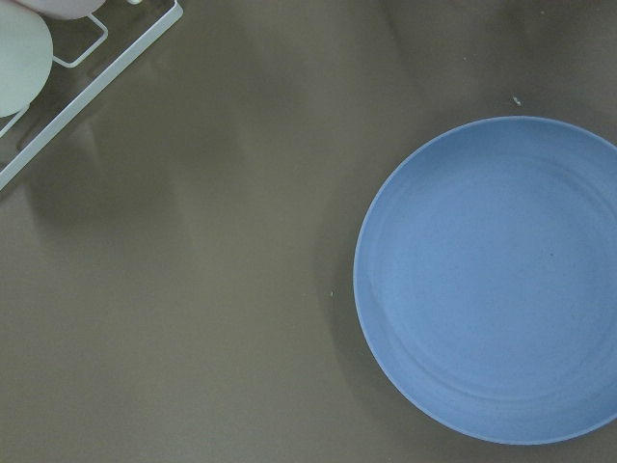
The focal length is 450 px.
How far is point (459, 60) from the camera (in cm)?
34.8
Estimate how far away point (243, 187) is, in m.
0.358
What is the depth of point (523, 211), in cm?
33.5
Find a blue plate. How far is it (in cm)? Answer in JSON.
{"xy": [492, 280], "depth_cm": 33.5}
